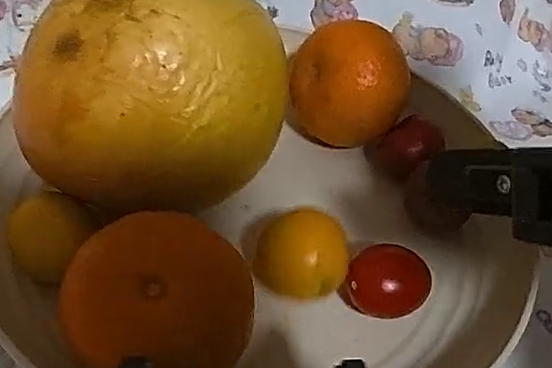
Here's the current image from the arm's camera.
[request] Keeping the cream plate at pixel (473,350) where it is, which way must the big yellow fruit at pixel (147,89) be moved to reach it, right or left?
[reply] right
[request] where is the small yellow fruit at pixel (302,252) relative to the big yellow fruit at pixel (147,89) in camera left/right, up/down, forward/back terms? (Unit: centimeters)
[reply] 4.3 centimeters right, 4.3 centimeters down, 2.6 centimeters forward
[request] The big yellow fruit at pixel (147,89) stays put; if you carried the red cherry tomato at pixel (386,282) there, would you move it right or left across the image?
[reply] left
[request] Can you tell me if the small yellow fruit at pixel (302,252) is narrow enough for a gripper that opens to 2 centimeters? Return a boolean.
[reply] false
[request] Considering only the vertical axis of the image, is the cream plate at pixel (473,350) down or up from the big yellow fruit at pixel (147,89)?
[reply] down
